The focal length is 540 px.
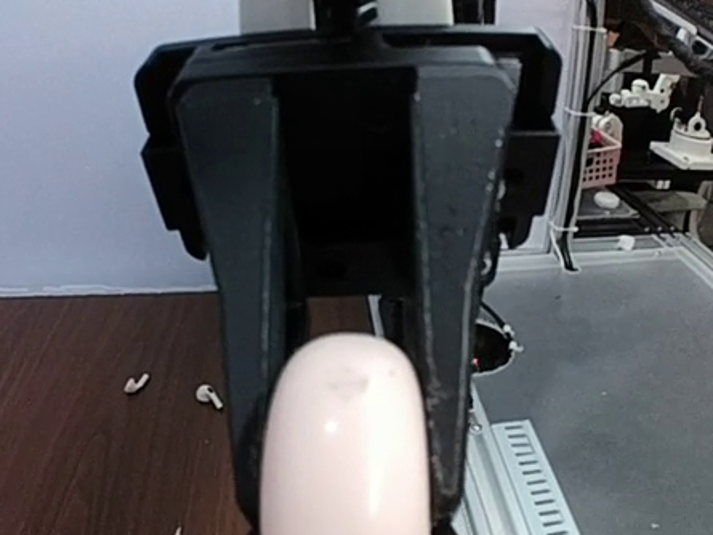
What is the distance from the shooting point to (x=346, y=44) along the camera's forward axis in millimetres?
114

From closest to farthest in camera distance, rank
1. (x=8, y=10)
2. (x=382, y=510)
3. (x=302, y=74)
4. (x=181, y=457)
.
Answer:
(x=382, y=510) < (x=302, y=74) < (x=181, y=457) < (x=8, y=10)

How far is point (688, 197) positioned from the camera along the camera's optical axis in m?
1.239

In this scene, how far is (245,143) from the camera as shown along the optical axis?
0.094m

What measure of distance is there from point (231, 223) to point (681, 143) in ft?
4.276

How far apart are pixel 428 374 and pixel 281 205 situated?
42 mm

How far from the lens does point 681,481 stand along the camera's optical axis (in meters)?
0.396

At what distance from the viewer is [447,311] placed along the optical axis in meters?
0.081

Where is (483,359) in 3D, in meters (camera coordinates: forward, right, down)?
(0.558, 0.135, 0.098)

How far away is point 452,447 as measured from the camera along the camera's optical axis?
0.241 feet

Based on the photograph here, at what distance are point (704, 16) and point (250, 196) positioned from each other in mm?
652

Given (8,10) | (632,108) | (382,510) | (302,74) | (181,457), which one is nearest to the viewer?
(382,510)

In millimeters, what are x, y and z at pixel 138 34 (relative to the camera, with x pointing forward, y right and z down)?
(579, -267, -283)

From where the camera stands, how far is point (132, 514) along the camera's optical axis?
38.6 cm

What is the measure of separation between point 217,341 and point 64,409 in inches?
7.45

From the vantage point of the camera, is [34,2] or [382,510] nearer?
[382,510]

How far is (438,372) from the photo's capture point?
0.077 metres

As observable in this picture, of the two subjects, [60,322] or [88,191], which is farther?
[88,191]

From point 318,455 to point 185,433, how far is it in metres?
0.455

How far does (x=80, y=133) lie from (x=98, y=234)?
148 mm

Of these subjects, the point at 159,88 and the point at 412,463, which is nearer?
the point at 412,463

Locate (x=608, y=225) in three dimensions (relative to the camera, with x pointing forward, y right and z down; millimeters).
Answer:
(864, 436, -70)

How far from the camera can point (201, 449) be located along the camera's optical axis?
455 millimetres
